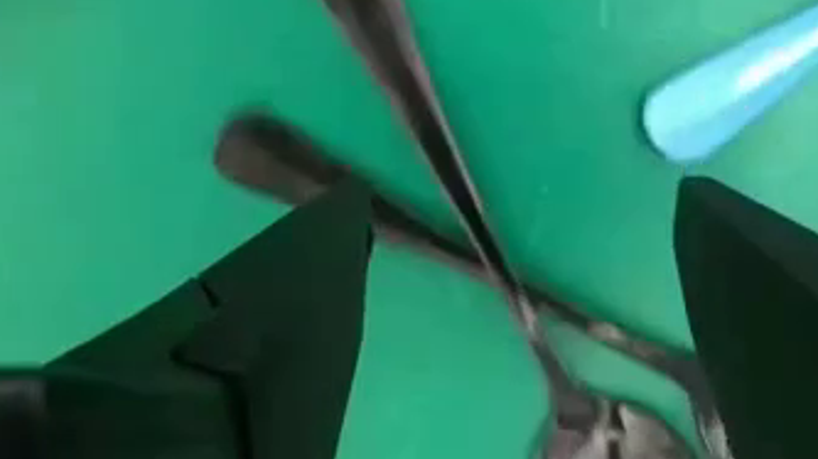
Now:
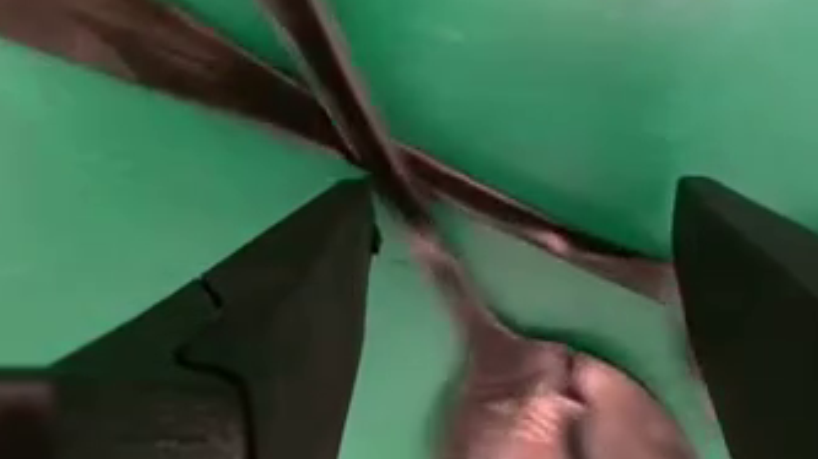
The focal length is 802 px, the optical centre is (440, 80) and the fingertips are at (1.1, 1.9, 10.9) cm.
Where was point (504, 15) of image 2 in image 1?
[576, 182]
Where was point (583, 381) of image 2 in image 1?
[621, 415]
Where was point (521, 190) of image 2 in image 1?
[596, 305]
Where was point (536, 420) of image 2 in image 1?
[593, 444]
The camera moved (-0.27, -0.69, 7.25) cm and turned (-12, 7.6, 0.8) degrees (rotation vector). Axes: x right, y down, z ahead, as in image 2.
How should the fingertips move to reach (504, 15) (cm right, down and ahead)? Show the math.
Match in image 1: (576, 182)
Lens distortion: small
Without the rotation = (576, 182) rotated by (12, -7.6, -0.8) degrees = (468, 12)
Disparity in x = 468 - 504 = -36 px
Pixels from centre = 468 - 440 = 28 px
Depth = (focal length × move right - pixels from centre × move ahead) / disparity = (802 × (-0.27) - 28 × 7.25) / (-36) = (-216.54 - 203) / (-36) = -419.54 / (-36) = 11.7 cm
Right of the camera = (x - centre x) × depth / focal length = (504 - 440) × 11.7 / 802 = 0.9 cm
Down from the camera = (y - centre y) × depth / focal length = (15 - 80) × 11.7 / 802 = -0.9 cm
Offset = (right, down, depth) - fingertips = (0.9, -0.9, 11.7) - (1.1, 1.9, 10.9) = (-0.2, -2.8, 0.8) cm
If I closed now, would that point be between the fingertips? no
